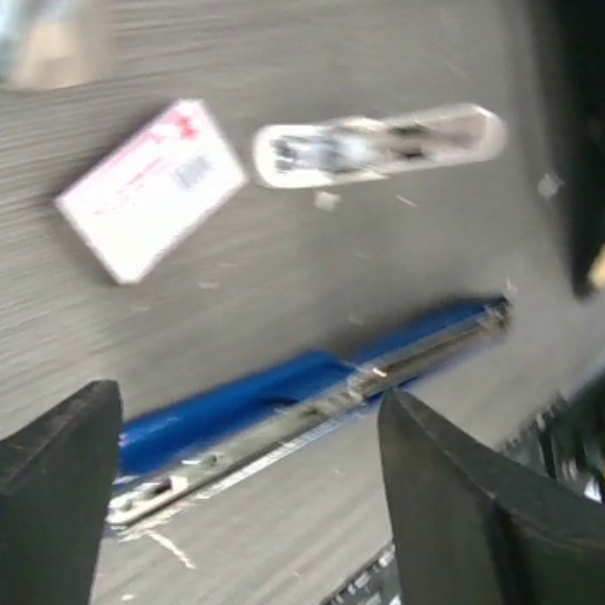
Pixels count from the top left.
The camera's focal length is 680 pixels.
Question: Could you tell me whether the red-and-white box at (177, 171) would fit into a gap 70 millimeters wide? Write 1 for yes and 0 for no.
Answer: 1

